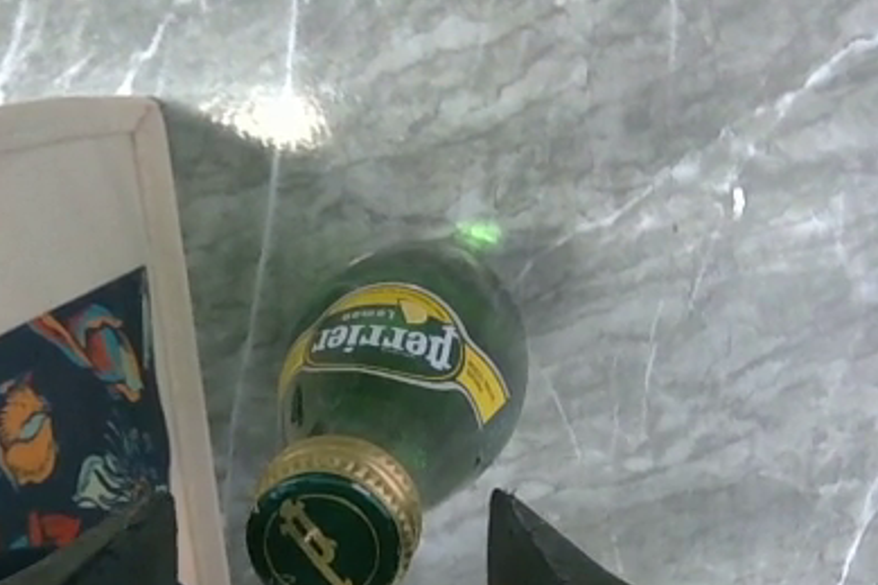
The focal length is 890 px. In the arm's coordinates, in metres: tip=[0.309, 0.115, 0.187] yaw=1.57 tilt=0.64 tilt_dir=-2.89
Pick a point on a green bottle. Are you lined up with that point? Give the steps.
Green bottle: at (402, 376)
Where the gripper would land if lowered vertically: (326, 516)
Offset right in the picture ≈ 0.007 m
Offset up in the picture ≈ 0.014 m
Picture right, in the arm's axes = (cos(yaw), sin(yaw)) = (cos(1.57), sin(1.57)) = (0.001, 1.000)
Picture up, in the arm's axes = (-sin(yaw), cos(yaw)) = (-1.000, 0.001)
Move = offset right · picture right + offset up · picture up = 0.007 · (0.001, 1.000) + 0.014 · (-1.000, 0.001) = (-0.014, 0.007) m
Target = tip + move = (0.309, 0.115) + (-0.014, 0.007) = (0.295, 0.122) m
Length of the move = √((-0.014)² + 0.007²) = 0.016 m
Lined up (within 0.02 m)? 0.016 < 0.02, so yes
